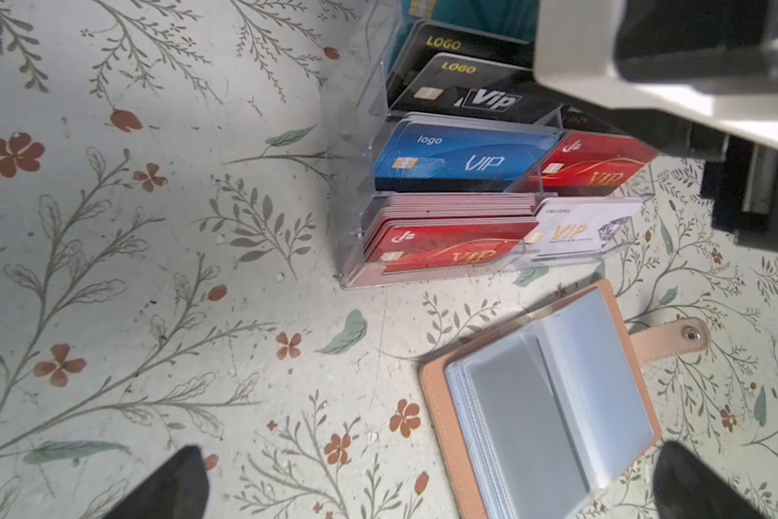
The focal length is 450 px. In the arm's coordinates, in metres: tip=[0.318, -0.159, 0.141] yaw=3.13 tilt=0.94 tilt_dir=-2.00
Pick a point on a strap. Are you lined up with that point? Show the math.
Strap: pixel (679, 337)
Going straight down, the gripper lands at: (283, 434)
Offset right in the image ≈ 0.256 m
Offset up in the image ≈ 0.047 m
Image right, in the arm's axes = (cos(yaw), sin(yaw)) = (cos(3.13), sin(3.13)) = (-1.000, 0.012)
Image up, in the arm's axes = (-sin(yaw), cos(yaw)) = (-0.012, -1.000)
Move = offset right × image right + offset up × image up = 0.256 × (-1.000, 0.012) + 0.047 × (-0.012, -1.000) = (-0.257, -0.044) m
Target = tip + move = (0.318, -0.159) + (-0.257, -0.044) = (0.061, -0.203) m
Distance to move = √((-0.257)² + (-0.044)²) = 0.261 m
Lined up (within 0.02 m)? 0.261 ≥ 0.02, so no
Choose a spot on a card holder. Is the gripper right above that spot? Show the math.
Card holder: pixel (541, 410)
Going straight down, the gripper lands at: (283, 434)
Offset right in the image ≈ 0.138 m
Offset up in the image ≈ 0.007 m
Image right, in the arm's axes = (cos(yaw), sin(yaw)) = (cos(3.13), sin(3.13)) = (-1.000, 0.012)
Image up, in the arm's axes = (-sin(yaw), cos(yaw)) = (-0.012, -1.000)
Move = offset right × image right + offset up × image up = 0.138 × (-1.000, 0.012) + 0.007 × (-0.012, -1.000) = (-0.138, -0.005) m
Target = tip + move = (0.318, -0.159) + (-0.138, -0.005) = (0.180, -0.164) m
Distance to move = √((-0.138)² + (-0.005)²) = 0.138 m
Lined up (within 0.02 m)? 0.138 ≥ 0.02, so no
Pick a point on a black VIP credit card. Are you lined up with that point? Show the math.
Black VIP credit card: pixel (451, 88)
Going straight down, the gripper lands at: (283, 434)
Offset right in the image ≈ 0.041 m
Offset up in the image ≈ 0.131 m
Image right, in the arm's axes = (cos(yaw), sin(yaw)) = (cos(3.13), sin(3.13)) = (-1.000, 0.012)
Image up, in the arm's axes = (-sin(yaw), cos(yaw)) = (-0.012, -1.000)
Move = offset right × image right + offset up × image up = 0.041 × (-1.000, 0.012) + 0.131 × (-0.012, -1.000) = (-0.043, -0.131) m
Target = tip + move = (0.318, -0.159) + (-0.043, -0.131) = (0.275, -0.290) m
Distance to move = √((-0.043)² + (-0.131)²) = 0.138 m
Lined up (within 0.02 m)? 0.138 ≥ 0.02, so no
